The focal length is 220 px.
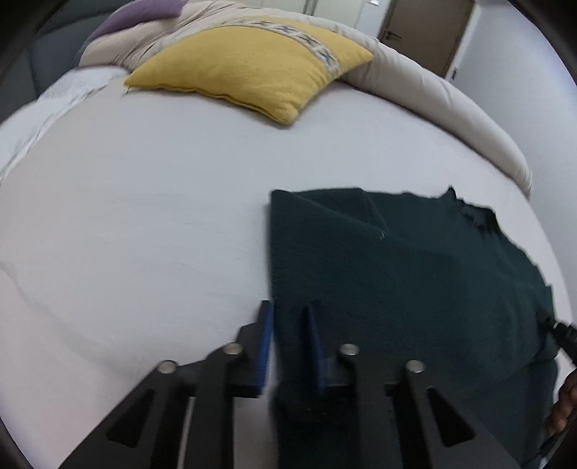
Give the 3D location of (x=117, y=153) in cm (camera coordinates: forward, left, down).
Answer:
(18.2, 20.0, -11.0)

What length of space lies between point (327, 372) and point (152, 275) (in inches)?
4.67

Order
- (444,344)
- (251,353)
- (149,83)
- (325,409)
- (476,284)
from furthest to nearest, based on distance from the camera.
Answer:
(149,83), (476,284), (444,344), (325,409), (251,353)

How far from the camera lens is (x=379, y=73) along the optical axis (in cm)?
40.8

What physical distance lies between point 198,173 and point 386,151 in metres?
0.254

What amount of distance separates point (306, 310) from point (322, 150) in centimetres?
19.1

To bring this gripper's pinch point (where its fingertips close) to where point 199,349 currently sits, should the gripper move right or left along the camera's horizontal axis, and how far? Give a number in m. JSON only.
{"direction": "left", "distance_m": 0.050}

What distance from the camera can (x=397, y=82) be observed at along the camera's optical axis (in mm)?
407

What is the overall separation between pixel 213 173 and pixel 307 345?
16.1 centimetres

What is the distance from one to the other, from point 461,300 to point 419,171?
0.663 feet

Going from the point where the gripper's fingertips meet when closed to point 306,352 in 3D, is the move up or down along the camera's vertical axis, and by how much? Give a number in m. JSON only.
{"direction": "down", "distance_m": 0.023}

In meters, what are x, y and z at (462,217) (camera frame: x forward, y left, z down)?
(0.212, -0.217, -0.038)

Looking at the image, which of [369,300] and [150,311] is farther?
[369,300]

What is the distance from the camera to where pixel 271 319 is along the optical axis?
110 mm

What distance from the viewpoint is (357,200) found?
0.571 feet

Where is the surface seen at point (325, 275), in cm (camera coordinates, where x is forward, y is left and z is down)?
(13.8, -2.3, 1.8)

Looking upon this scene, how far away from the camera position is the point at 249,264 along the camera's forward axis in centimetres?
14.2

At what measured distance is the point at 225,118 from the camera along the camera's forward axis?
0.246 m

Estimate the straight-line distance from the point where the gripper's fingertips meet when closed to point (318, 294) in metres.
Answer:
0.019

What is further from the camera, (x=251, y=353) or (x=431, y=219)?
(x=431, y=219)

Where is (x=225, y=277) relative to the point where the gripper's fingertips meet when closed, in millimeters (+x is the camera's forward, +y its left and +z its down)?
(3, 40, -16)

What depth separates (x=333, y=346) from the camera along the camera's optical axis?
0.273 feet

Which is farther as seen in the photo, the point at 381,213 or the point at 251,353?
the point at 381,213

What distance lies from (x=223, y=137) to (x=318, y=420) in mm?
268

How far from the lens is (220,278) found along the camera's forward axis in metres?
0.132

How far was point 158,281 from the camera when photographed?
121 millimetres

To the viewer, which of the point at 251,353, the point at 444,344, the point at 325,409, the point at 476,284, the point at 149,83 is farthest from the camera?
the point at 149,83
